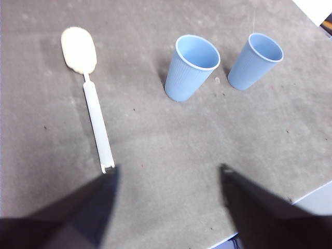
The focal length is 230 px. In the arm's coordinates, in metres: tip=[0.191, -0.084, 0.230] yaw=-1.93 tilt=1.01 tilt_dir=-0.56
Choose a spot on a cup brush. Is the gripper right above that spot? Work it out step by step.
Cup brush: at (95, 116)
Where the gripper would land: (118, 242)
Error right in the image ≈ -0.061 m
Error up in the image ≈ 0.173 m
Image right, in the arm's axes = (cos(yaw), sin(yaw)) = (cos(-1.93), sin(-1.93)) = (-0.352, -0.936)
Image up, in the arm's axes = (-sin(yaw), cos(yaw)) = (0.936, -0.352)
Move = error right × image right + error up × image up = -0.061 × (-0.352, -0.936) + 0.173 × (0.936, -0.352) = (0.183, -0.004) m
Target = tip + move = (0.191, -0.084) + (0.183, -0.004) = (0.374, -0.088) m
Distance to move = √(0.183² + (-0.004)²) = 0.183 m
Lined up (within 0.02 m)? 0.183 ≥ 0.02, so no
